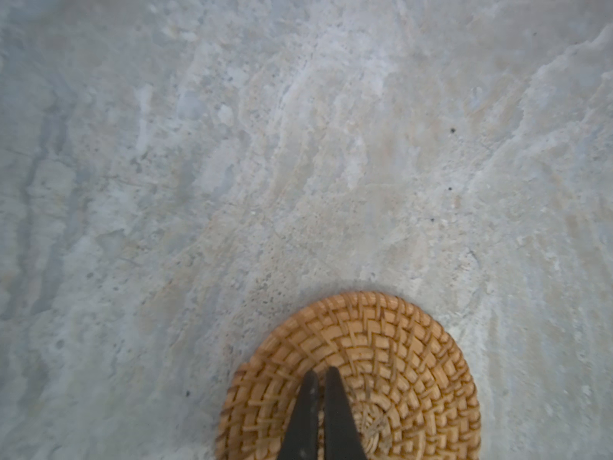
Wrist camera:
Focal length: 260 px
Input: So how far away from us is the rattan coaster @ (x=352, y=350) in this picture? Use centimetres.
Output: about 10.0 centimetres
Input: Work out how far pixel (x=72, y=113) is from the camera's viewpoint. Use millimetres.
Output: about 98 millimetres
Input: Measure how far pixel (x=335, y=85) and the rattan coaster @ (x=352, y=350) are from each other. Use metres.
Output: about 0.103 metres
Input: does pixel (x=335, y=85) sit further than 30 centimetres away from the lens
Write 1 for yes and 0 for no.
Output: 0
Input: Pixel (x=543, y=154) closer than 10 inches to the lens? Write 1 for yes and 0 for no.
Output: 1
